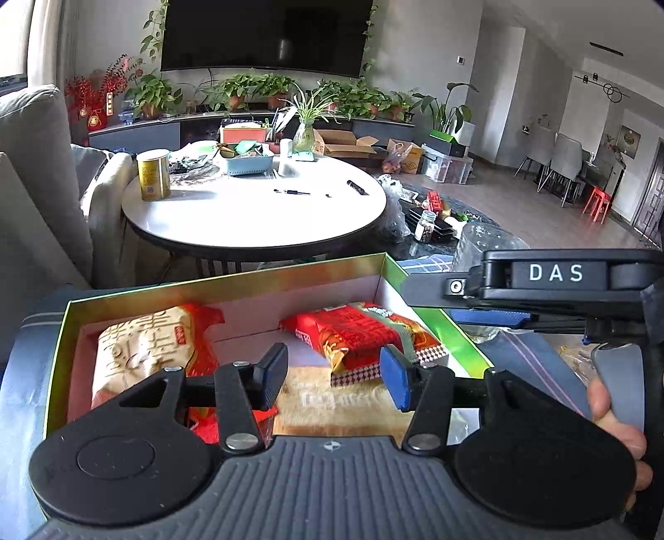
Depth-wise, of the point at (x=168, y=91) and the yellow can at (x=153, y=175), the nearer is the yellow can at (x=153, y=175).
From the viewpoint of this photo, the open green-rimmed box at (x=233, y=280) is 22.7 centimeters away.
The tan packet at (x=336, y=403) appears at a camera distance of 17.1 centimeters.
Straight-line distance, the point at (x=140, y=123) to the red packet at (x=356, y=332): 217.5 centimeters.
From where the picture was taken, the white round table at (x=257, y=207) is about 69.7 centimeters away.
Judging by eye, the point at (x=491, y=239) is 28.1 centimeters from the camera.
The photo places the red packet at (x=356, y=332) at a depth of 21.7 centimeters.
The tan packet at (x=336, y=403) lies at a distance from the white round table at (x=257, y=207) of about 60.3 centimeters.
